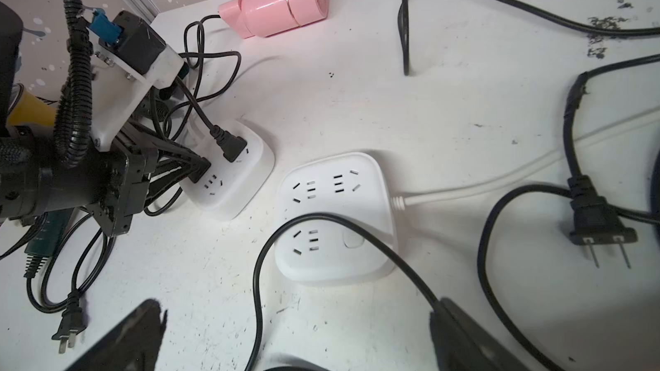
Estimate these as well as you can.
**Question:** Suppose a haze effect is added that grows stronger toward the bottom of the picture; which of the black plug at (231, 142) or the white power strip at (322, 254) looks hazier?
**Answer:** The white power strip.

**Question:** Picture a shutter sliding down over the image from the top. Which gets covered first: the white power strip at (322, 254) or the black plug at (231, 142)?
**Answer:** The black plug.

